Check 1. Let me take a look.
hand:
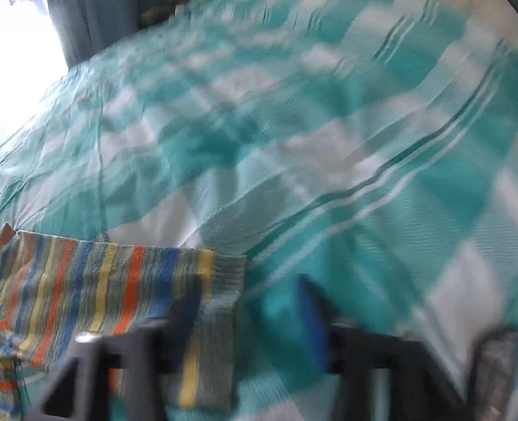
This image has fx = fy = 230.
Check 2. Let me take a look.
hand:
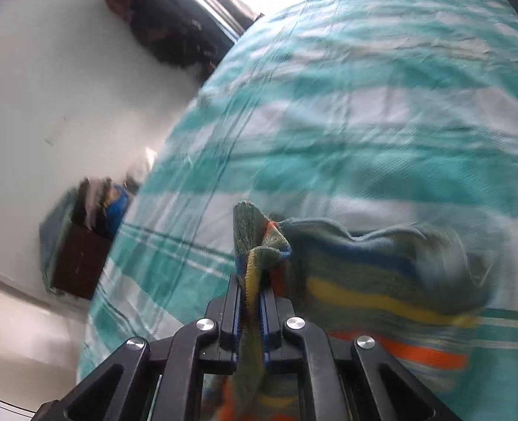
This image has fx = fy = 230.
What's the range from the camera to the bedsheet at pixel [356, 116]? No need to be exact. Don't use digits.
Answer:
Twenty-one centimetres.
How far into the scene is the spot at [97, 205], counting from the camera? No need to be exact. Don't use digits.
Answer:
One hundred thirteen centimetres.
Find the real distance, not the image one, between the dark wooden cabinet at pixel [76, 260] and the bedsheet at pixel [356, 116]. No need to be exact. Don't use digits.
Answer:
One hundred forty-five centimetres.
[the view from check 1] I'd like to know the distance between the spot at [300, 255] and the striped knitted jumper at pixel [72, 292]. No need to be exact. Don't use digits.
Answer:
Seventeen centimetres.
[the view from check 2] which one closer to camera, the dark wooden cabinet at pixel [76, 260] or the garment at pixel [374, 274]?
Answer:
The garment.
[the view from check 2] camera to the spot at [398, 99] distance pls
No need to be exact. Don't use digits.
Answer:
Nineteen centimetres.
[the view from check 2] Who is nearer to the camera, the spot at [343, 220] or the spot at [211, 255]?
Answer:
The spot at [343, 220].
